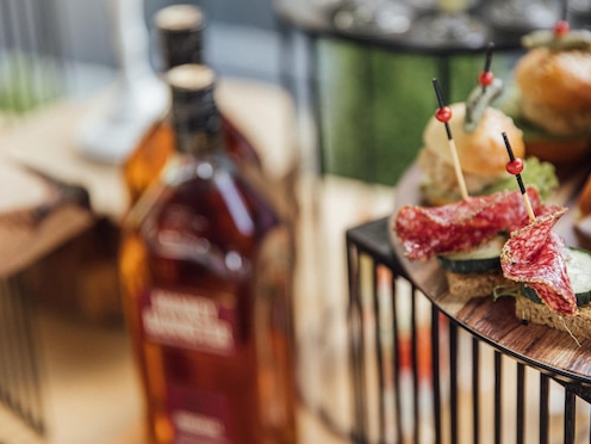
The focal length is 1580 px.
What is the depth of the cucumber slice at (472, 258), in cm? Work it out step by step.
Edge pixels: (438, 261), (506, 238)
Physical size: about 3.7 cm
Size in the image = sqrt((506 - 438)^2 + (261 - 238)^2) = 72 px
Distance from the camera = focal length * physical size / size in the image = 1580 * 3.7 / 72 = 81.2 cm
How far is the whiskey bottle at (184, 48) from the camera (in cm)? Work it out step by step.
Edge pixels: (192, 4), (237, 161)
Physical size: about 12.7 cm
Size in the image = sqrt((237 - 192)^2 + (161 - 4)^2) = 163 px
Distance from the camera = focal length * physical size / size in the image = 1580 * 12.7 / 163 = 123.1 cm
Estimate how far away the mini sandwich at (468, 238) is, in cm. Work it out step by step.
Edge pixels: (393, 223), (527, 223)
Physical size: about 7.0 cm
Size in the image = 527 - 393 = 134 px
Distance from the camera = focal length * physical size / size in the image = 1580 * 7.0 / 134 = 82.5 cm
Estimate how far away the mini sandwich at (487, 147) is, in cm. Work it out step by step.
Edge pixels: (417, 163), (550, 164)
Physical size: about 7.4 cm
Size in the image = sqrt((550 - 417)^2 + (164 - 163)^2) = 133 px
Distance from the camera = focal length * physical size / size in the image = 1580 * 7.4 / 133 = 87.9 cm
